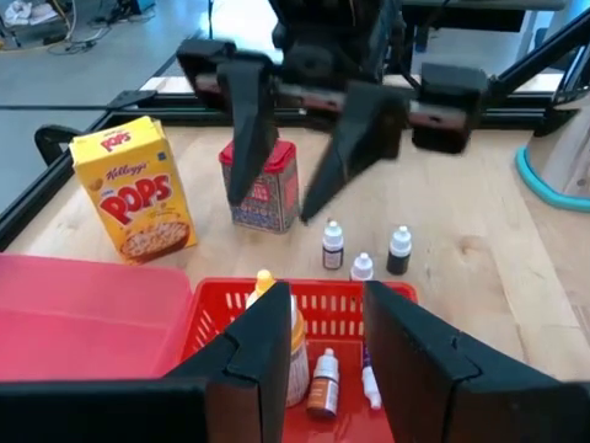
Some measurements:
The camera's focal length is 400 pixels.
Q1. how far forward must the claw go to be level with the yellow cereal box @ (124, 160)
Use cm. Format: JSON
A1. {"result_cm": 21.2}

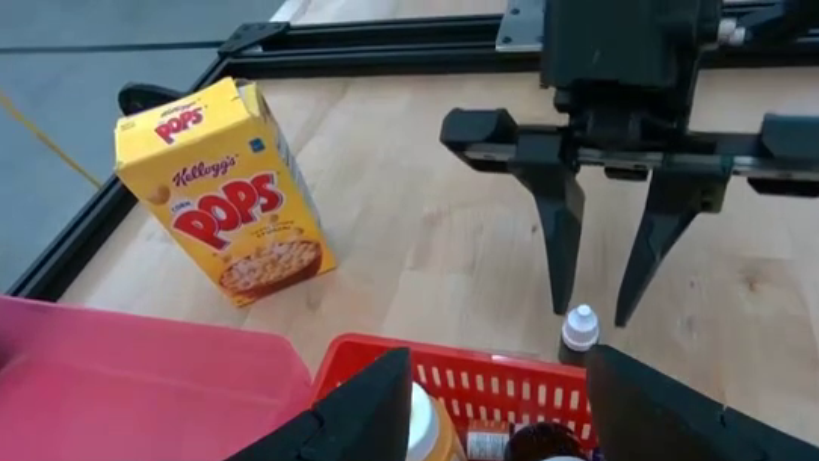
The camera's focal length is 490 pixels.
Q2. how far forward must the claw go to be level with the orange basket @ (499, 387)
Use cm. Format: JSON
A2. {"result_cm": 8.8}

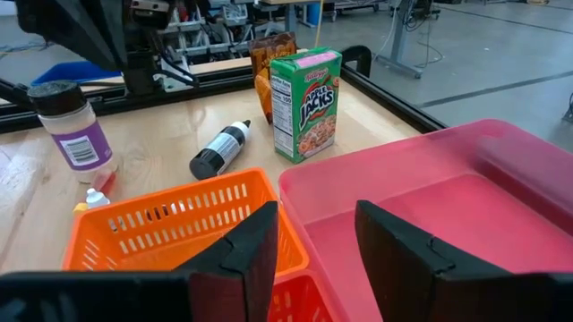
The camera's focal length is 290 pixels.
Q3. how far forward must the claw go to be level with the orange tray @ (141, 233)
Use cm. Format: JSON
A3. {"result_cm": 11.8}

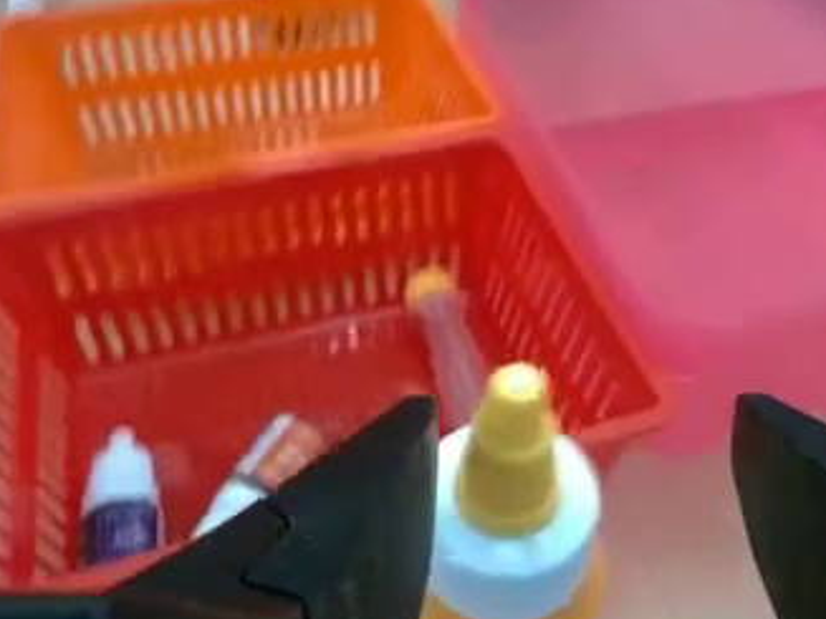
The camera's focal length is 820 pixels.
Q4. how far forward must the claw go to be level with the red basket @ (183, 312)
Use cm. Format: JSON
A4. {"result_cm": 13.2}

